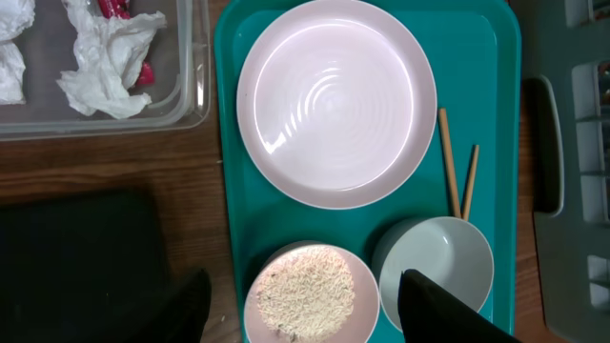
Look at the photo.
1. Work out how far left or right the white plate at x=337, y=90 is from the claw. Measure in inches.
right 1.2 inches
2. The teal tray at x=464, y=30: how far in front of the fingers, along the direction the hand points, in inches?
10.9 inches
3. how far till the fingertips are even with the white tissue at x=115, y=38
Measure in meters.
0.157 meters
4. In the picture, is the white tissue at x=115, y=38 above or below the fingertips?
above
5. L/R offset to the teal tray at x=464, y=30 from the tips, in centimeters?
right 16.2 centimeters
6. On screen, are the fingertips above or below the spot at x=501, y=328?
above
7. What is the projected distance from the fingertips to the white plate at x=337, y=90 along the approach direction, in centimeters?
22.4 centimeters
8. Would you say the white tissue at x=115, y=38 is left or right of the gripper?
left
